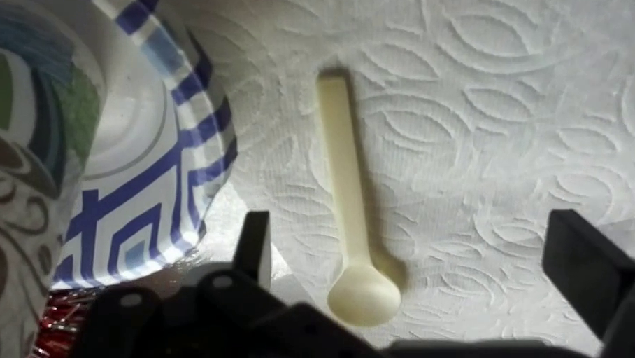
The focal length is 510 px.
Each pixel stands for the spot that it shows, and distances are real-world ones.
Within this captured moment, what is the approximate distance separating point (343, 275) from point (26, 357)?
0.140 meters

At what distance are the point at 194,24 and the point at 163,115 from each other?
0.111 ft

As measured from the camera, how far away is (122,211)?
0.179 metres

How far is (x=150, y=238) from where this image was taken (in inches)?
6.69

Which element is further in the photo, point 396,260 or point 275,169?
point 396,260

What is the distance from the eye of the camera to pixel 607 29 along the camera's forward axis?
0.145m

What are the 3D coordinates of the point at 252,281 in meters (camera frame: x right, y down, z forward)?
(-0.015, 0.024, 0.120)

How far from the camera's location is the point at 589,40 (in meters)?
0.147

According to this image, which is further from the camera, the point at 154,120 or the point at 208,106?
the point at 154,120

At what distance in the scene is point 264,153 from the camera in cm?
18.0

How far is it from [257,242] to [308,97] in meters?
0.052

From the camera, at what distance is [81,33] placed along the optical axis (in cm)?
14.9

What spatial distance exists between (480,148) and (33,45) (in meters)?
0.139

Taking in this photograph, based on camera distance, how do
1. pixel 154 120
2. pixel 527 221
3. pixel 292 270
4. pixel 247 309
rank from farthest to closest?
1. pixel 292 270
2. pixel 527 221
3. pixel 154 120
4. pixel 247 309

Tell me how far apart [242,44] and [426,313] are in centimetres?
17.3

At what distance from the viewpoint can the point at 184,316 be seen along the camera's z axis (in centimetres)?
11.2

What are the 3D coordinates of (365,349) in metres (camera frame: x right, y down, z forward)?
(0.008, 0.029, 0.088)

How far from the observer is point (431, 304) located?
254 mm

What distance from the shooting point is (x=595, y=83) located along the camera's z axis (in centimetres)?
15.7

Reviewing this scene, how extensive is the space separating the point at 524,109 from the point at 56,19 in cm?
14.4

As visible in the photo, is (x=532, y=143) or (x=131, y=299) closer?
(x=131, y=299)

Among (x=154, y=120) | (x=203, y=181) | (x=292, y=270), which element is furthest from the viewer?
(x=292, y=270)

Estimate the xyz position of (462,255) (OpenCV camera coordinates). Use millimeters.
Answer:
(63, 33, 224)
